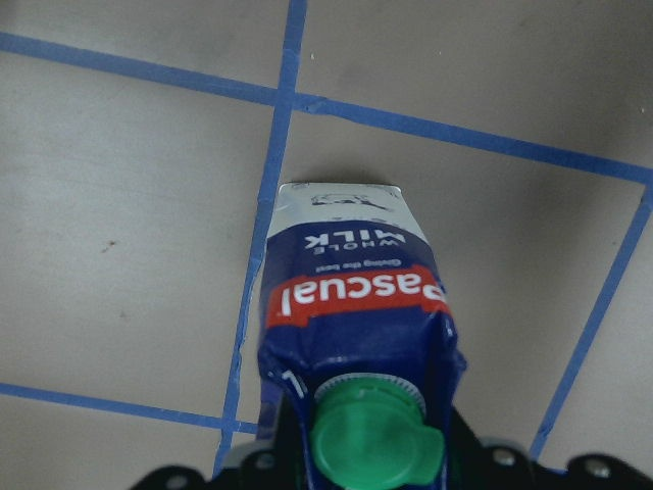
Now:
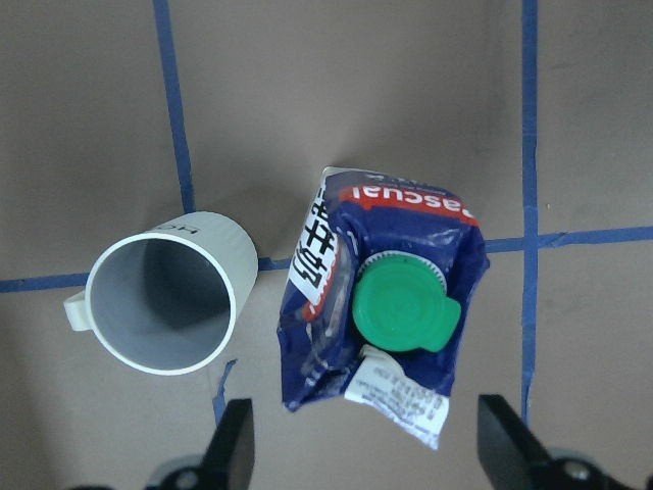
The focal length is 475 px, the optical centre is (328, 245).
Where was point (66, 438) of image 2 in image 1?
out of view
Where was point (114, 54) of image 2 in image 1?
out of view
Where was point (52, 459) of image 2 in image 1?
out of view
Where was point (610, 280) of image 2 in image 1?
[368, 173]
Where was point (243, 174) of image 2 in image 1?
out of view
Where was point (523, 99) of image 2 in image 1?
out of view
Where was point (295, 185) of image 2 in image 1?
out of view
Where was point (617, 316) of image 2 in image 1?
hidden
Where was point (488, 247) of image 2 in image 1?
[232, 90]
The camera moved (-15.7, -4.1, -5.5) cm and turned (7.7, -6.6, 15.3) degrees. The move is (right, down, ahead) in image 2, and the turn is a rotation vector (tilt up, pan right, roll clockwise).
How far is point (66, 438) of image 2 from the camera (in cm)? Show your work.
Match in image 1: out of view, so can't triangulate
Depth by eye: about 39.3 cm
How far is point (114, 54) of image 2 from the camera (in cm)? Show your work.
Match in image 1: out of view, so can't triangulate
Depth by eye: about 32.2 cm
